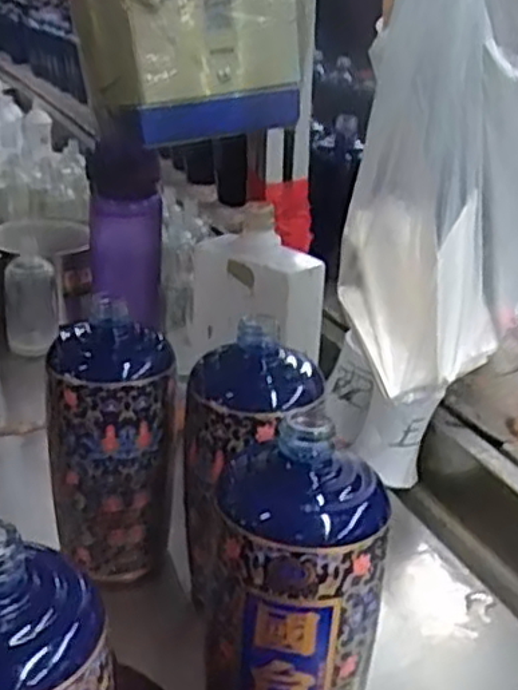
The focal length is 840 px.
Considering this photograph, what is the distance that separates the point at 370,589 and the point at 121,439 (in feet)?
0.624

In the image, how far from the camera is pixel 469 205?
0.522 m

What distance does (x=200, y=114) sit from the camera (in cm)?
60.7

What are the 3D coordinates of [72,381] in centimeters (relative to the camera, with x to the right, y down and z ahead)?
(-11.3, 2.2, 50.3)

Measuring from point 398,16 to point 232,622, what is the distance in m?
0.338

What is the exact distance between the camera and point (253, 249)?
26.31 inches

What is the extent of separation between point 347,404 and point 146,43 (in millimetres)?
345

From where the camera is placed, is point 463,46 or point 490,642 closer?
point 463,46

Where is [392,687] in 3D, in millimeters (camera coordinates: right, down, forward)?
(77, 199, 503)

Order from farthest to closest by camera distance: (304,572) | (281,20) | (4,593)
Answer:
(281,20), (304,572), (4,593)

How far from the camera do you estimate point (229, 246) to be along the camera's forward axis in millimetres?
682

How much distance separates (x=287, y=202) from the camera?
71.9 centimetres

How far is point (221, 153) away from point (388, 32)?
0.893 m

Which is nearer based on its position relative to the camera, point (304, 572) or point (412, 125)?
point (304, 572)

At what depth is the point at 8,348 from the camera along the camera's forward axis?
0.873m

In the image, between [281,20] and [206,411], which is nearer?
[206,411]

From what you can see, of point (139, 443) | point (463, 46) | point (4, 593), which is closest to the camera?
point (4, 593)

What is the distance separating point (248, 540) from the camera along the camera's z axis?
14.68 inches

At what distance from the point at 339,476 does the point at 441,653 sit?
0.207 metres

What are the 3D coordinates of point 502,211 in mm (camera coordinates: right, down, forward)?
(155, -85, 547)

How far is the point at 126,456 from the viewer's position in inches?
20.36

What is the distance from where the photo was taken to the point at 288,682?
0.390 metres

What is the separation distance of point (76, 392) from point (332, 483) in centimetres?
18.6
